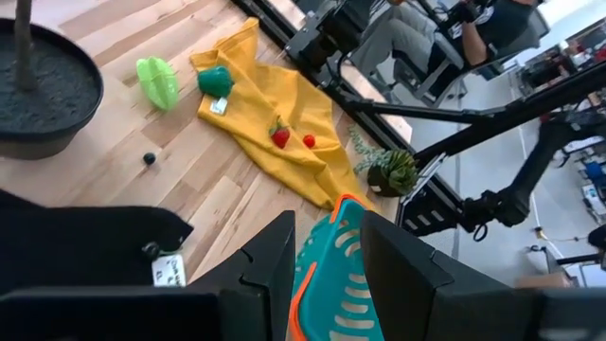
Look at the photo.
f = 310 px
need width of the green ball
Round it.
5 cm
Which is further into the scene, the green ball or the red berry located at (308, 138)?
the red berry
